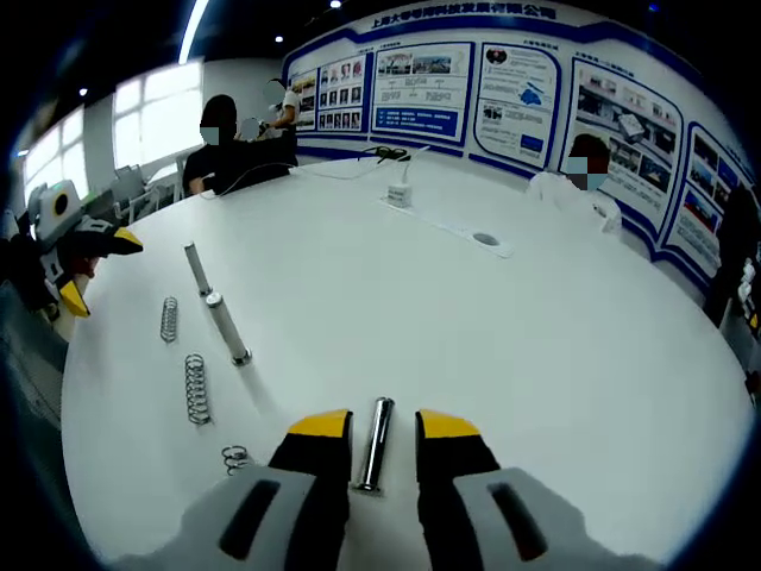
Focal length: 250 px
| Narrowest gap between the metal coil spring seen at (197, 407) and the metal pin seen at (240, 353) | 2.4 cm |
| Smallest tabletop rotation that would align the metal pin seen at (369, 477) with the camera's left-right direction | 81° |
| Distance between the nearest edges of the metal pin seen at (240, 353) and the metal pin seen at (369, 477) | 9.5 cm |
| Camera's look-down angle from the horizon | 37° |
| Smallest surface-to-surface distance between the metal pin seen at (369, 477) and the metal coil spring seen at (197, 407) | 9.8 cm |
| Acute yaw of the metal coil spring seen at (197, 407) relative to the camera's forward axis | 30° |
